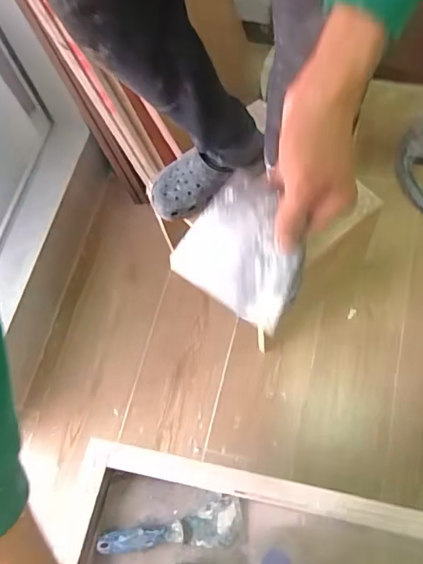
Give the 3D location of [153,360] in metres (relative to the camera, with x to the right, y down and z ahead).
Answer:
(-0.136, 0.195, 1.160)

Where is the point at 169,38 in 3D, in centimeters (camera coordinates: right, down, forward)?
(-4.8, -30.1, 64.2)

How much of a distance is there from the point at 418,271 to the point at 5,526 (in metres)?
1.102

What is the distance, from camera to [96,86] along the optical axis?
94.2 cm

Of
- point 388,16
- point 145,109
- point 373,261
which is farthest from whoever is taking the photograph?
point 373,261

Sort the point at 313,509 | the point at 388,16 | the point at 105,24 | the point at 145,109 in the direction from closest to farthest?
the point at 388,16 → the point at 105,24 → the point at 313,509 → the point at 145,109

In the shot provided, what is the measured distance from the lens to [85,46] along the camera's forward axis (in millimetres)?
593

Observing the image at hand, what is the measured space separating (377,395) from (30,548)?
35.45 inches

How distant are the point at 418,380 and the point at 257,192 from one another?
0.844 metres

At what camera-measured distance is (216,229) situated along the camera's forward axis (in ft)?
1.360

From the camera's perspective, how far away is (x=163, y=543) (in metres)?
0.662

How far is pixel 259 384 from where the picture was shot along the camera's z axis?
3.606 ft

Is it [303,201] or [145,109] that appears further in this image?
[145,109]

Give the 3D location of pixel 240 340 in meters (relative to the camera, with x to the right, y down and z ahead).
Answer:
(0.074, 0.148, 1.145)

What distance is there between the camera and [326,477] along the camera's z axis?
38.49 inches

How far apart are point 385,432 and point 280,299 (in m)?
0.772

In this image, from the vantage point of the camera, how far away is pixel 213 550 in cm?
64.6

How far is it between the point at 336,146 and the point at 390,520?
52.6 centimetres

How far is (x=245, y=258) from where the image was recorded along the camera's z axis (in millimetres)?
407

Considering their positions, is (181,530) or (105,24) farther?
(181,530)

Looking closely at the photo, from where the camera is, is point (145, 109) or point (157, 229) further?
point (157, 229)

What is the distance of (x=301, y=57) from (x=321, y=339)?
0.754 m

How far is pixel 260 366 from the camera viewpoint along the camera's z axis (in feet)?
3.659
